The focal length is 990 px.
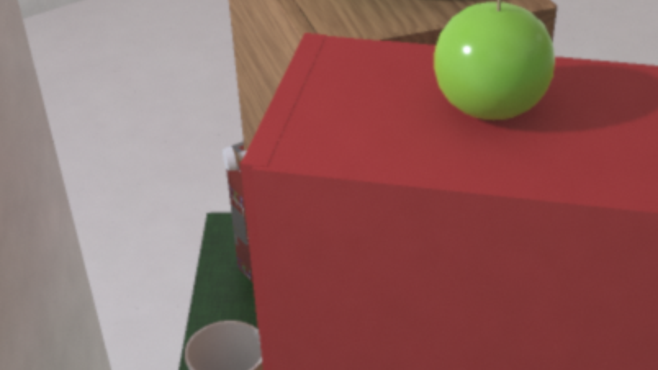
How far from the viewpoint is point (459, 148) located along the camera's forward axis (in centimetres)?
60.4

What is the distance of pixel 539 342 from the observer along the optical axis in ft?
2.06

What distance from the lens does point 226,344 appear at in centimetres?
115.9

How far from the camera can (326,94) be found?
0.66m

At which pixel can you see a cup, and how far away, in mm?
(226, 359), 1169 mm

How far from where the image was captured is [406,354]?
0.66 meters

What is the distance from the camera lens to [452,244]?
59.4 cm

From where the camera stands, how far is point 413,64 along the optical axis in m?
0.69
